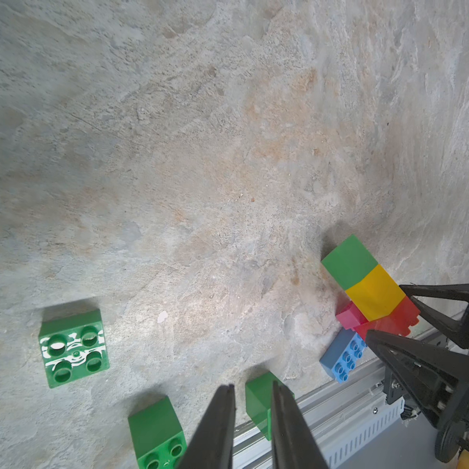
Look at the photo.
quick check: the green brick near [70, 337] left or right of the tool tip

Left, as far as I can tell.

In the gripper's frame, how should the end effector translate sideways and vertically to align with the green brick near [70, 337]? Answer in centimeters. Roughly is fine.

Go 11 cm left and 3 cm down.

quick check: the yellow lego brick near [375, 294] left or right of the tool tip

Right, as far as I can tell.

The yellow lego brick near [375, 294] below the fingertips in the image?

No.

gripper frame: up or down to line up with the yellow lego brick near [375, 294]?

It's down in the gripper's frame.

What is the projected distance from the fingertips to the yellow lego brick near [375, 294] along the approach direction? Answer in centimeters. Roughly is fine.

About 14 cm, forward only.

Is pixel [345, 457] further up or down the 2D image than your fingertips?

In the 2D image, pixel [345, 457] appears further down.

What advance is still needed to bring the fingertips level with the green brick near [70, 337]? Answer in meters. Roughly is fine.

0.05 m forward.

